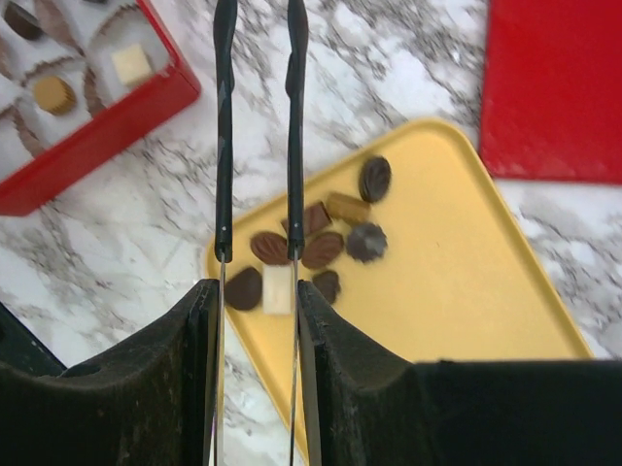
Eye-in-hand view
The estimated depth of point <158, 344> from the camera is 85 mm.
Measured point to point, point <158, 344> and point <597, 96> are 361 mm apart.
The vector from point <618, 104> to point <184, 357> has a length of 365 mm.
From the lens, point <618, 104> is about 324 mm away.
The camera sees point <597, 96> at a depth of 325 mm.
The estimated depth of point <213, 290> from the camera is 127 mm.
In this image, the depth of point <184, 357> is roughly 84 mm.
